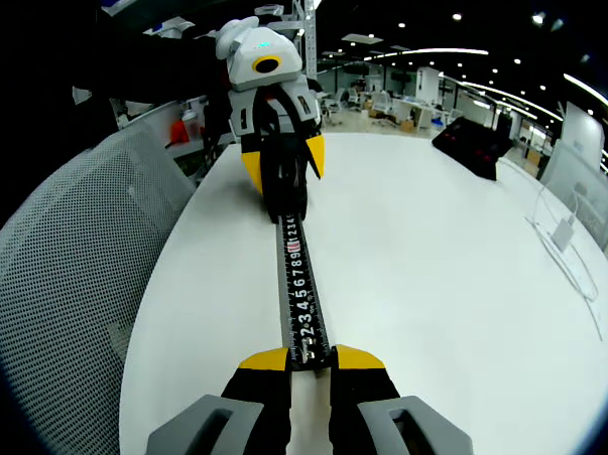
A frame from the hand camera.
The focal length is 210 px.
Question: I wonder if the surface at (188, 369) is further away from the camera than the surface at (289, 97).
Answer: no

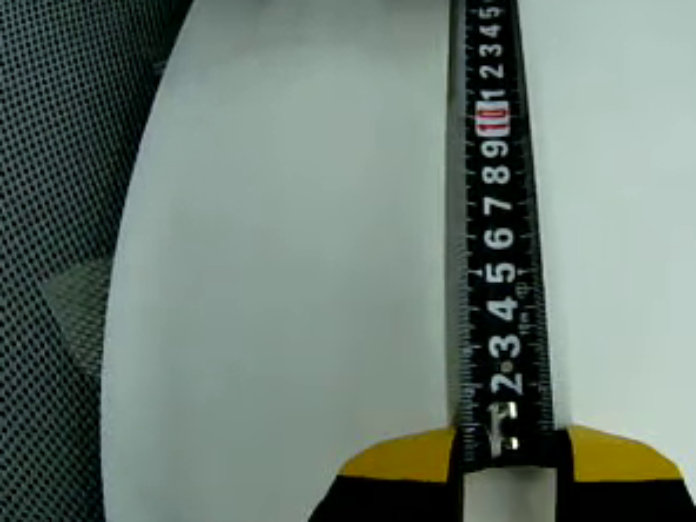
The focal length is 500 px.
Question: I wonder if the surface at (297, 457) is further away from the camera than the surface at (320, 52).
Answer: no

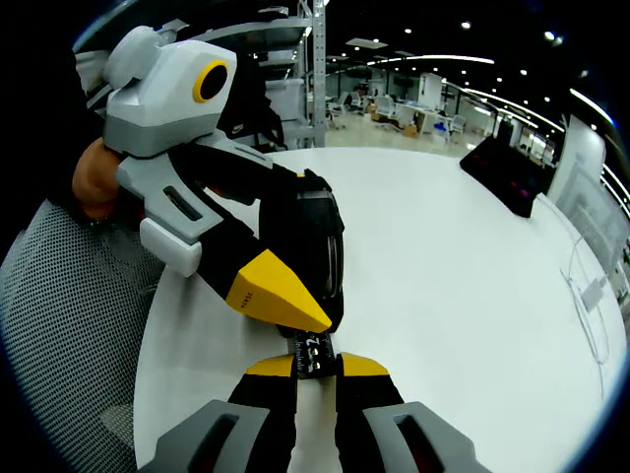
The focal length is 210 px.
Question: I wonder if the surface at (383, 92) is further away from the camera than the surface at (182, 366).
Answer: yes

